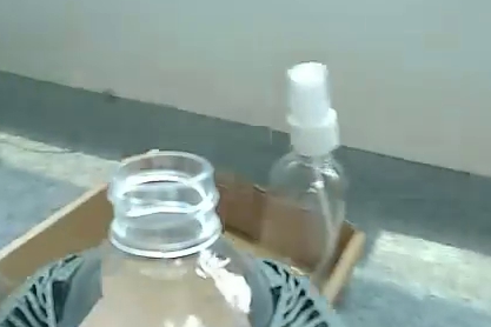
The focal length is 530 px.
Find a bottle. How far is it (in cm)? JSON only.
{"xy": [163, 322], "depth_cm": 9.8}
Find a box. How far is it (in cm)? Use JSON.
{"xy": [265, 227], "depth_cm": 30.1}
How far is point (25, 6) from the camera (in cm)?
52.4
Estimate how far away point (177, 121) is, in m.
0.499
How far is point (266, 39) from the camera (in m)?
0.459
